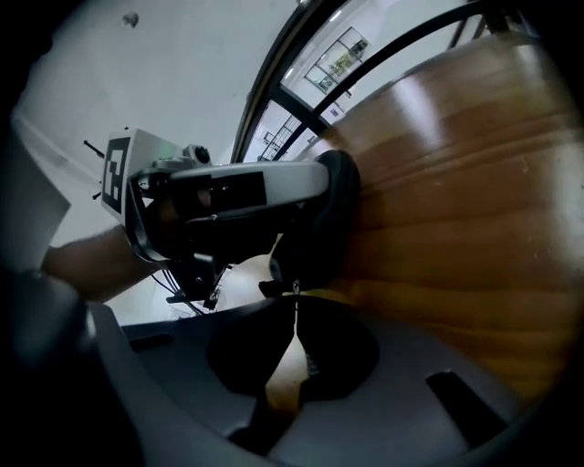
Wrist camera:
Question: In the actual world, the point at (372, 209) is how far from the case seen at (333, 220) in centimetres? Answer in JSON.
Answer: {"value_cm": 5.3}

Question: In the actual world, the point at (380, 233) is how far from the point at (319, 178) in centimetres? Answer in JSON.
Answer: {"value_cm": 6.6}

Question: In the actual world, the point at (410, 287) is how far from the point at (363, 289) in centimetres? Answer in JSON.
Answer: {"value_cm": 3.3}

